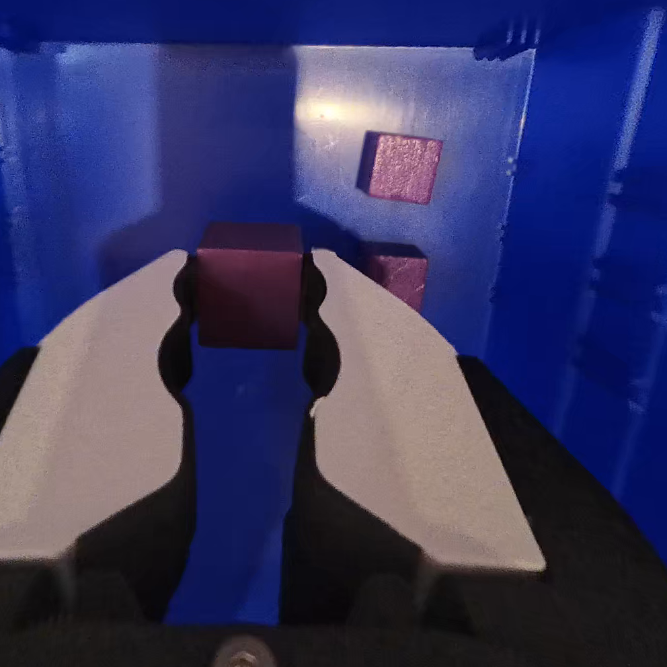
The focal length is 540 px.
The spot at pixel x=496, y=411 or the purple cube at x=249, y=291, which one's closer?
(A) the spot at pixel x=496, y=411
(B) the purple cube at x=249, y=291
(A) the spot at pixel x=496, y=411
Tell me the distance from the viewpoint to the spot at pixel x=413, y=276.
(A) 24.3 inches
(B) 13.4 inches
(C) 7.4 inches
(C) 7.4 inches
What's the range from the camera to the spot at pixel x=577, y=212?
(A) 6.6 inches
(B) 11.0 inches
(A) 6.6 inches
The spot at pixel x=243, y=366 vs the spot at pixel x=629, y=427: is the first one nearer the camera?
(A) Yes
(B) No
(B) No
The spot at pixel x=376, y=301 or the spot at pixel x=210, y=159, which one's closer?
(A) the spot at pixel x=376, y=301
(B) the spot at pixel x=210, y=159
(A) the spot at pixel x=376, y=301
